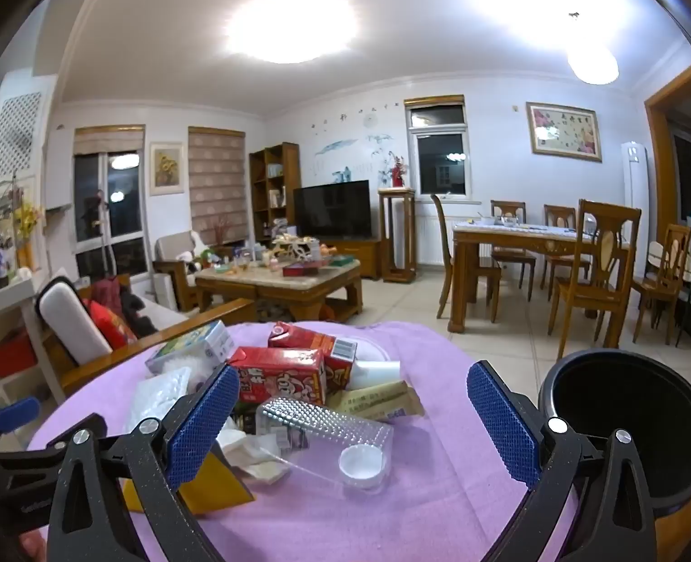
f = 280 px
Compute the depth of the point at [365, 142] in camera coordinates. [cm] Somewhere near 354.2 centimetres.
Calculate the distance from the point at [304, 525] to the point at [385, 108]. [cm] Best guess: 403.0 centimetres.
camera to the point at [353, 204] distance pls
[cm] Its depth is about 348.3 centimetres.
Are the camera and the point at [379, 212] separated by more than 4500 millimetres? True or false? false
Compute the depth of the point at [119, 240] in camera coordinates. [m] It's 2.617 metres away.
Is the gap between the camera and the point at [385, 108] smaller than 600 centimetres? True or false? true
